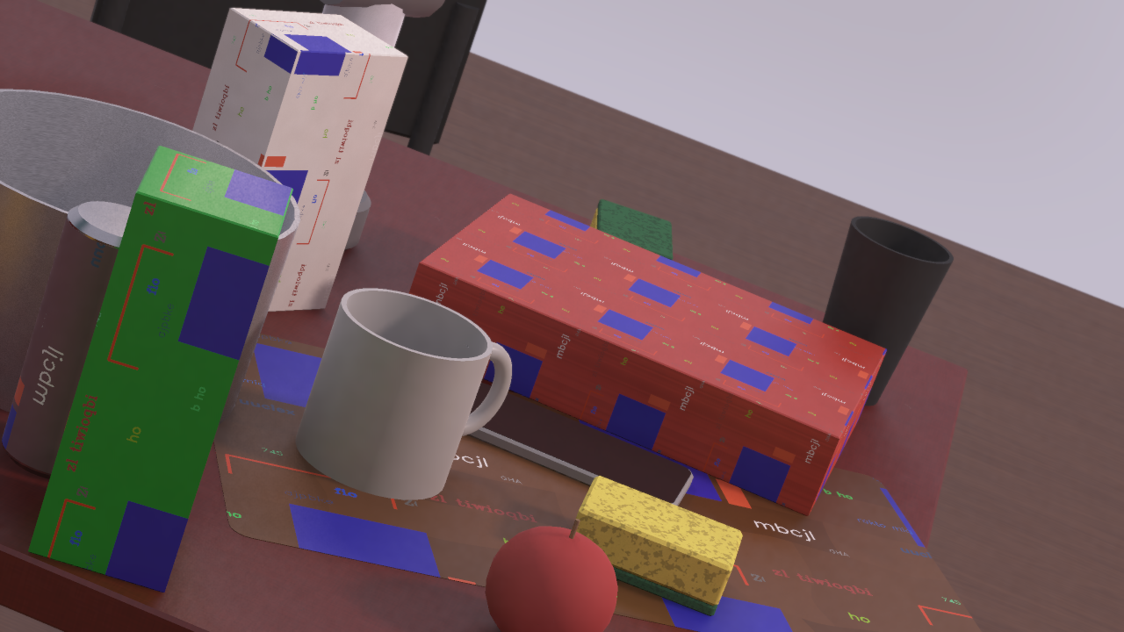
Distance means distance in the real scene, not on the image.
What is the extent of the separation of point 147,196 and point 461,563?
12.03 inches

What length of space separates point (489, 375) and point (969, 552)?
2803 mm

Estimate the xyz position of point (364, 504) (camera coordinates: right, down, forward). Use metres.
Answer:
(-0.105, 0.100, 1.443)

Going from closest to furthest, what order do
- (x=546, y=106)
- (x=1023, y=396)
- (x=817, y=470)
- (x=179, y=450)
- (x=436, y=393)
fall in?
(x=179, y=450)
(x=436, y=393)
(x=817, y=470)
(x=1023, y=396)
(x=546, y=106)

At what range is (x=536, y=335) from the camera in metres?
1.653

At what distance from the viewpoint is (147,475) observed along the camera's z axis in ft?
4.122

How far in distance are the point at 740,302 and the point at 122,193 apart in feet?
1.460

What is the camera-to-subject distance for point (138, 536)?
126.7cm

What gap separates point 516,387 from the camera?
5.460 ft

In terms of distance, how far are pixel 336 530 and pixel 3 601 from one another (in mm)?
196

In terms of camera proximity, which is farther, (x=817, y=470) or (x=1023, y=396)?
(x=1023, y=396)

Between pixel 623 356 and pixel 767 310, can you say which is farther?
pixel 767 310

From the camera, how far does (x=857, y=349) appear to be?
178.8cm

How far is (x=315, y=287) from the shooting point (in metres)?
1.673

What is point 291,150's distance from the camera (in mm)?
1600

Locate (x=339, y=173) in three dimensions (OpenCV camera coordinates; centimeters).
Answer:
(-13.5, -8.6, 163.9)

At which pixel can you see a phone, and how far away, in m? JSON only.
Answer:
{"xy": [579, 449], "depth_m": 1.592}

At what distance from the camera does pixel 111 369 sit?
1238 millimetres
